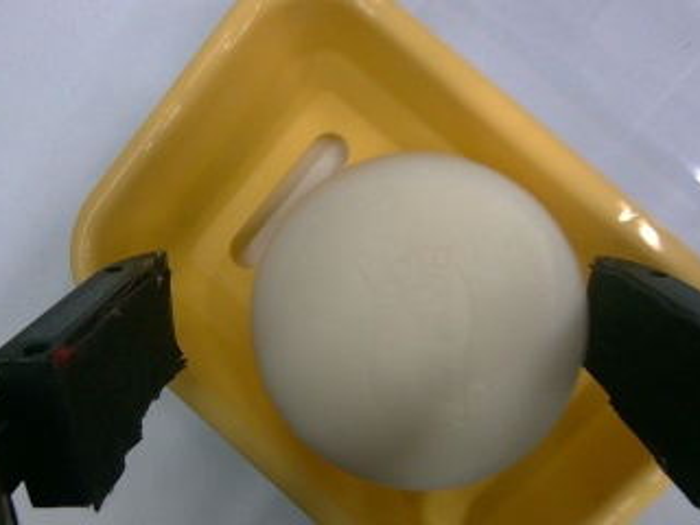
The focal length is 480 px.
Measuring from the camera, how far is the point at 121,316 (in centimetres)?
7.4

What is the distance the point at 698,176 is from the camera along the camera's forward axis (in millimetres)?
126

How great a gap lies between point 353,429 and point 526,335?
3.5cm

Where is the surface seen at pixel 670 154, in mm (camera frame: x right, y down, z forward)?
(84, -28, 126)

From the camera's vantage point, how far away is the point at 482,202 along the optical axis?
0.085 m

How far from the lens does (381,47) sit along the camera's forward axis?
0.100 meters

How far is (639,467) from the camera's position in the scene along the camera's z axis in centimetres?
9.7

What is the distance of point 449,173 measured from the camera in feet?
0.286

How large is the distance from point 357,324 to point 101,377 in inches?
1.66

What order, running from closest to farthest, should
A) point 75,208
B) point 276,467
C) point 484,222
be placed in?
point 484,222, point 276,467, point 75,208

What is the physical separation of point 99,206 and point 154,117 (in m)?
0.023

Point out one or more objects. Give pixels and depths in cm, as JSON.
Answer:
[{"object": "yellow soap dish", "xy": [165, 184], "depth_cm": 11.1}, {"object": "round white soap", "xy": [416, 318], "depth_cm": 8.4}]

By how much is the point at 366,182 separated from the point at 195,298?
0.065 metres

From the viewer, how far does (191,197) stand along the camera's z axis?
0.395ft

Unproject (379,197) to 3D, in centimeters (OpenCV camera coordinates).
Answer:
(0.5, -1.2, 8.7)

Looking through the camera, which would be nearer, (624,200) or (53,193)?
(624,200)

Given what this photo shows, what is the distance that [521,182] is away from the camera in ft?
0.330

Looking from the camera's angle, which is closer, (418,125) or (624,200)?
(624,200)
